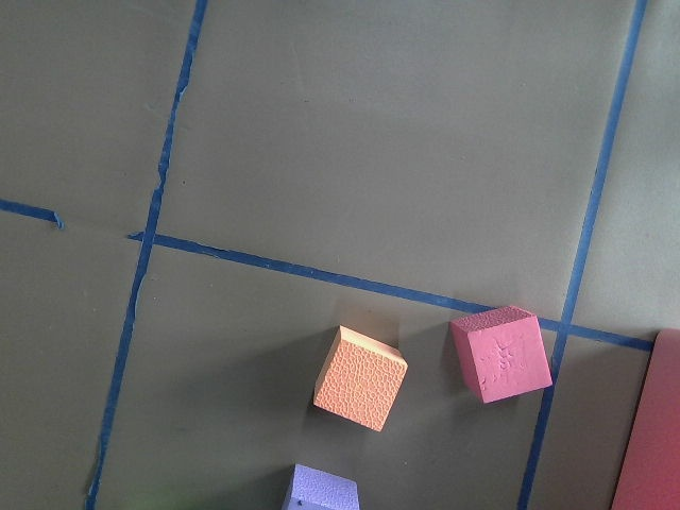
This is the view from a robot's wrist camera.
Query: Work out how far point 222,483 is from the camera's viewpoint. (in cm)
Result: around 46.4cm
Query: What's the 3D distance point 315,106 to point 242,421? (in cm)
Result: around 30.2cm
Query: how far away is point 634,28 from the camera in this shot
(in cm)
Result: around 46.1cm
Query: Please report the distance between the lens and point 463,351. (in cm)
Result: around 43.5cm
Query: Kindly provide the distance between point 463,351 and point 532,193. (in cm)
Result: around 16.2cm
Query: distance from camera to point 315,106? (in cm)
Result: around 45.7cm
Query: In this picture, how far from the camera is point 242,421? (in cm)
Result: around 46.3cm
